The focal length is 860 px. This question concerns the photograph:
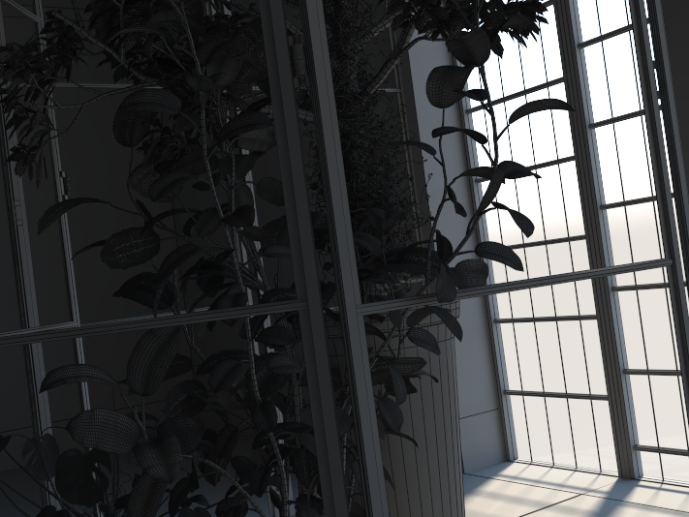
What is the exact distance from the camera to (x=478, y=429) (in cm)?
506

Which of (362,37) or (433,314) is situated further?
(362,37)

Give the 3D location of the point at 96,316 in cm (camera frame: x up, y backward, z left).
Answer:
(-50, -737, 215)

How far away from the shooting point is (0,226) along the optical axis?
22.9 feet

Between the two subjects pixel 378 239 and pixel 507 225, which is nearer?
pixel 378 239

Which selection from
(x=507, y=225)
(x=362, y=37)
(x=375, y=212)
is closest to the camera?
(x=375, y=212)

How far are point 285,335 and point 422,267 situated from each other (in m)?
0.59

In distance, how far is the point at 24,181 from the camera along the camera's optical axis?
7.12 metres

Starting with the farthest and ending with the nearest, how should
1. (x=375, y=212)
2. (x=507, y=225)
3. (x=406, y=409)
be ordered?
(x=507, y=225)
(x=406, y=409)
(x=375, y=212)

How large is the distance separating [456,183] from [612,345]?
4.34ft

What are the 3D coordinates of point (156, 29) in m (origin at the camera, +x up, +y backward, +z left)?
(0.46, -1.72, 0.38)

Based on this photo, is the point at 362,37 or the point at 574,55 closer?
the point at 362,37

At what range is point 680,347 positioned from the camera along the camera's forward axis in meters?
2.38

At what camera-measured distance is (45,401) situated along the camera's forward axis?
3.74 m

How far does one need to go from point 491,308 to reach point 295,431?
291 cm

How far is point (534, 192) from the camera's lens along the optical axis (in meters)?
4.83

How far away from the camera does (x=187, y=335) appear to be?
9.74 feet

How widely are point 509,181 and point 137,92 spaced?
3.43m

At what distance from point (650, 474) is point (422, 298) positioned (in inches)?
120

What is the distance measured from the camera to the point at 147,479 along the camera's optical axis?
6.38ft

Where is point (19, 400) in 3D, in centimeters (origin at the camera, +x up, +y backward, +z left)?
(-116, -694, 266)

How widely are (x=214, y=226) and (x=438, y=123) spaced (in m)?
3.20

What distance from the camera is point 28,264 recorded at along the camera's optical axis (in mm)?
3755
